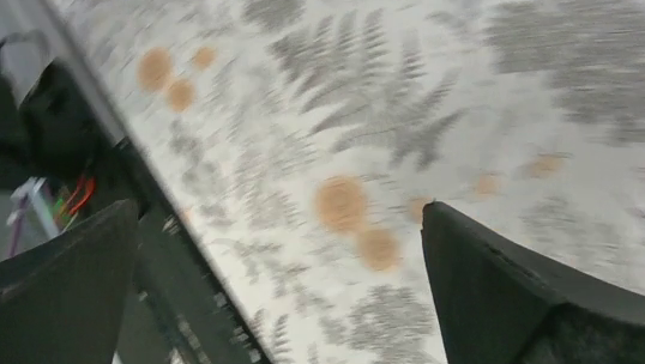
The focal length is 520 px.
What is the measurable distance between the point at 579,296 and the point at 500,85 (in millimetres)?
271

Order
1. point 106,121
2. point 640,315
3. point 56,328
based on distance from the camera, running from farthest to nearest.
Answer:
1. point 106,121
2. point 56,328
3. point 640,315

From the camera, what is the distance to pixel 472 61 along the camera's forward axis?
34.0 centimetres

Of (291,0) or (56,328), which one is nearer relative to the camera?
(56,328)

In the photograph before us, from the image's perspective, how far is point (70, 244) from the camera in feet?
0.337

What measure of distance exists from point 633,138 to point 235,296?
0.285m

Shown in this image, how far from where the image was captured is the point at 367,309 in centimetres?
36.1

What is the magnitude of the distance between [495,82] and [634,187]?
98 millimetres

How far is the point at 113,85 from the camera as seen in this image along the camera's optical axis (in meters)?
0.474

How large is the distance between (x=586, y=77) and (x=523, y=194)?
0.256 ft

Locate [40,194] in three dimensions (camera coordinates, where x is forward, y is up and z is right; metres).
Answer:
(0.505, -0.013, -0.286)

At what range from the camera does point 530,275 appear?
9.3cm

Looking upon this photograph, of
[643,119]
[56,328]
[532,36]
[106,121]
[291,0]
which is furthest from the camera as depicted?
[106,121]

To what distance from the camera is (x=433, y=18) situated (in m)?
0.352

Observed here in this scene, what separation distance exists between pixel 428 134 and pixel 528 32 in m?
0.087

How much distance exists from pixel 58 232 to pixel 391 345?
1.108 ft

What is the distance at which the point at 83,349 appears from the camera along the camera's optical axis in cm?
10.6

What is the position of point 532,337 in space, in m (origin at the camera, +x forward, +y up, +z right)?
(0.087, -0.025, 0.033)

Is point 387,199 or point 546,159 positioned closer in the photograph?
point 546,159

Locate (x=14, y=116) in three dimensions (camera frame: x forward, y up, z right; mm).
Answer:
(372, 49, -232)

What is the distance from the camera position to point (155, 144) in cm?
44.8

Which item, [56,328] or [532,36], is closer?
[56,328]

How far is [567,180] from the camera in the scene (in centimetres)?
31.5
